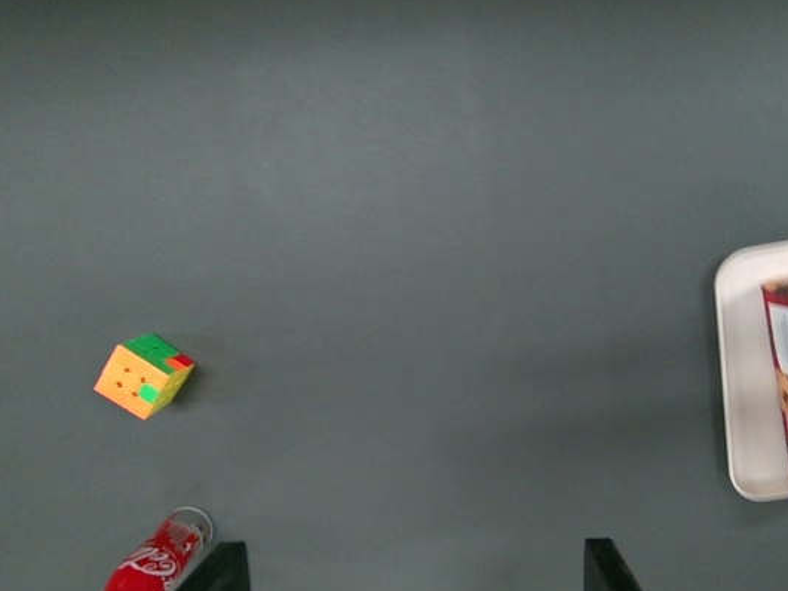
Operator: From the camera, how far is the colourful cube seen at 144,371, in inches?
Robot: 21.6 inches
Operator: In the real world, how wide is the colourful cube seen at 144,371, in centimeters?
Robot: 7.0 centimeters
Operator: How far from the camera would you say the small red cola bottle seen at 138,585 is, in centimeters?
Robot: 51.2 centimeters
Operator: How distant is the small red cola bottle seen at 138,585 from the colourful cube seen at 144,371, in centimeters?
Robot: 19.5 centimeters
